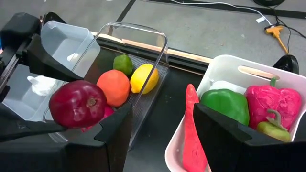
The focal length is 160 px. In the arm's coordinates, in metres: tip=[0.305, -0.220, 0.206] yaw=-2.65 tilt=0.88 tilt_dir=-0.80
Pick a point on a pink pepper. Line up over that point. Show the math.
Pink pepper: at (273, 104)
Going straight down, the gripper lands at: (188, 138)
Gap right in the picture: about 0.121 m
Gap up in the picture: about 0.041 m
Picture right, in the arm's axes = (cos(yaw), sin(yaw)) = (cos(-2.65), sin(-2.65)) = (-0.882, -0.472)
Picture up, in the arm's axes = (-sin(yaw), cos(yaw)) = (0.472, -0.882)
Move = gap right * picture right + gap up * picture up = 0.121 * (-0.882, -0.472) + 0.041 * (0.472, -0.882) = (-0.087, -0.093) m
New position = tip + move = (0.305, -0.220) + (-0.087, -0.093) = (0.218, -0.313) m
Distance to move = sqrt((-0.087)^2 + (-0.093)^2) = 0.127 m
Lined up to begin with (within 0.02 m)? 0.127 >= 0.02, so no
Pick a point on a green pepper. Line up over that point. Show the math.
Green pepper: at (231, 105)
Going straight down, the gripper lands at: (188, 138)
Gap right in the picture: about 0.065 m
Gap up in the picture: about 0.043 m
Picture right, in the arm's axes = (cos(yaw), sin(yaw)) = (cos(-2.65), sin(-2.65)) = (-0.882, -0.472)
Picture up, in the arm's axes = (-sin(yaw), cos(yaw)) = (0.472, -0.882)
Move = gap right * picture right + gap up * picture up = 0.065 * (-0.882, -0.472) + 0.043 * (0.472, -0.882) = (-0.037, -0.069) m
New position = tip + move = (0.305, -0.220) + (-0.037, -0.069) = (0.268, -0.289) m
Distance to move = sqrt((-0.037)^2 + (-0.069)^2) = 0.078 m
Lined up to begin with (within 0.02 m)? 0.078 >= 0.02, so no
